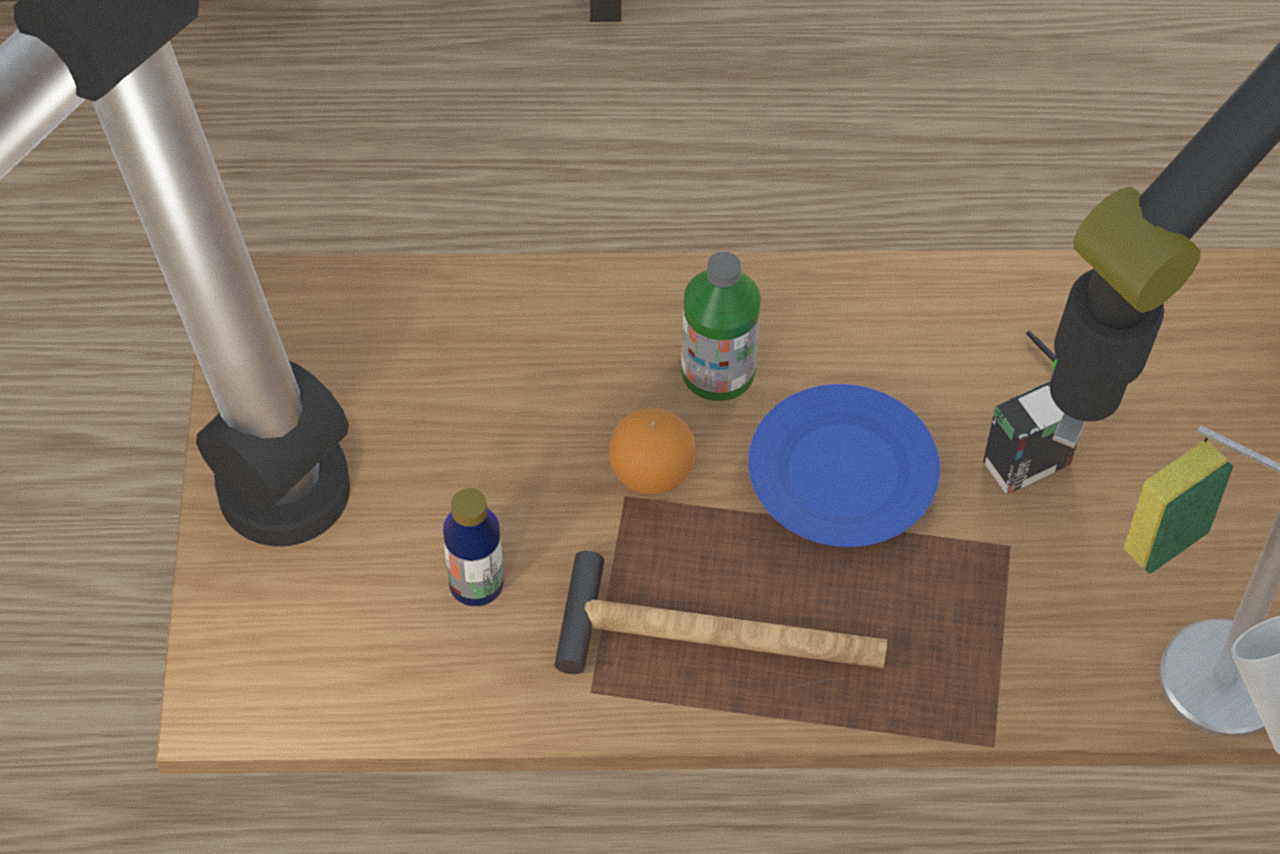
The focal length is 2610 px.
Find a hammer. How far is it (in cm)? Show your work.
Location: (690, 627)
Edge pixels: (565, 609), (842, 662)
Size in the image = √((842 - 565)² + (662 - 609)²) = 282 px
Actual size ≈ 24.5 cm
Distance = focal length × actual size / size in the image = 2610 × 24.5 / 282 = 226.8 cm
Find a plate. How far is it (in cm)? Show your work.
Location: (844, 465)
Edge pixels: (748, 465), (939, 465)
Size in the image = 939 - 748 = 191 px
Actual size ≈ 17.4 cm
Distance = focal length × actual size / size in the image = 2610 × 17.4 / 191 = 237.8 cm
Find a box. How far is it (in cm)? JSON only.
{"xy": [1024, 439], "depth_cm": 229.9}
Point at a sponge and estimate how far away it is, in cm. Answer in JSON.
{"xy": [1177, 506], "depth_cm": 197.9}
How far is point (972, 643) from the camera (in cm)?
229.0
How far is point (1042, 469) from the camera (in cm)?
236.8
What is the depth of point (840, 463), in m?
2.38
